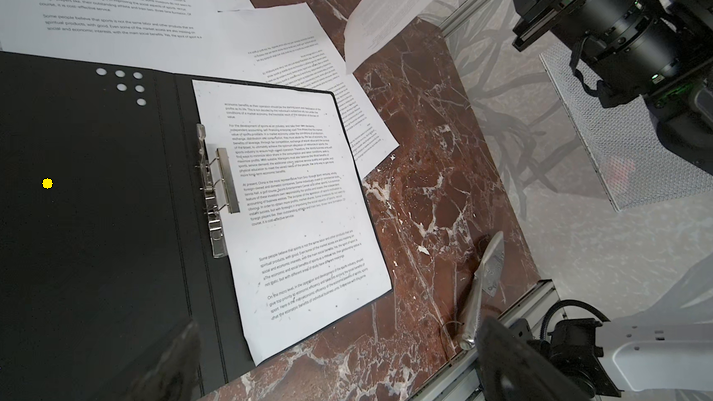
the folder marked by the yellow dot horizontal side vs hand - Left
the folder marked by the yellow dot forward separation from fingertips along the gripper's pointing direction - 14 cm
